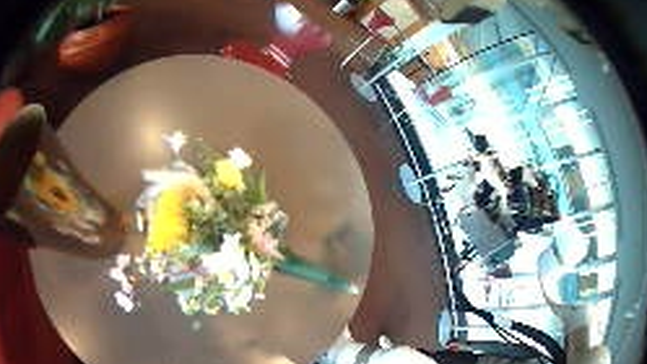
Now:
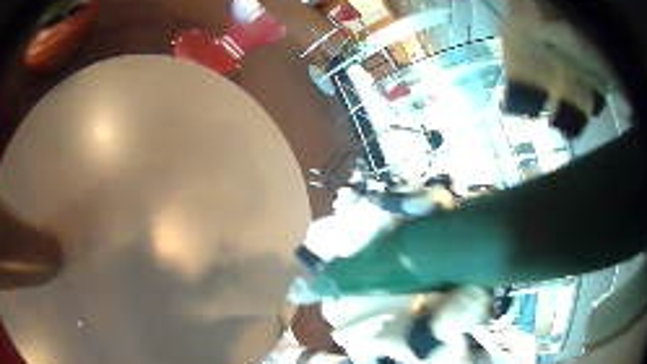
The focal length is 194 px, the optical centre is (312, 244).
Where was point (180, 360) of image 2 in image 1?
[241, 346]
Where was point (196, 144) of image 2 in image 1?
[265, 138]
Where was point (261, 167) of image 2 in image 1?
[324, 164]
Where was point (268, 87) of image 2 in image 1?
[313, 95]
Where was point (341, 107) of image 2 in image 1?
[384, 114]
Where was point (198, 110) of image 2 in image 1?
[264, 108]
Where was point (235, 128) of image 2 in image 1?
[299, 126]
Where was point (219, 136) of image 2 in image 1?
[285, 133]
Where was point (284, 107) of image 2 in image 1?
[329, 115]
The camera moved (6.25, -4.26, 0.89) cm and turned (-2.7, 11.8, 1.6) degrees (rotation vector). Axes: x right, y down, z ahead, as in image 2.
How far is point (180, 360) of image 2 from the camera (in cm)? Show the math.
Match in image 1: (241, 346)
Lens distortion: too large to triangulate
Estimated depth ~ 30.6 cm
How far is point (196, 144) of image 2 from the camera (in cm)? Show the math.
Match in image 1: (265, 138)
Lens distortion: too large to triangulate
Estimated depth ~ 38.7 cm
